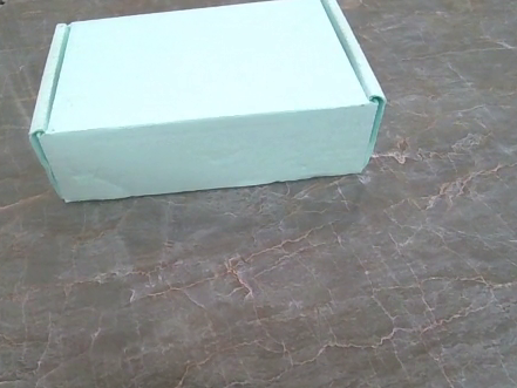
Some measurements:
How long is the box physically? 15 cm
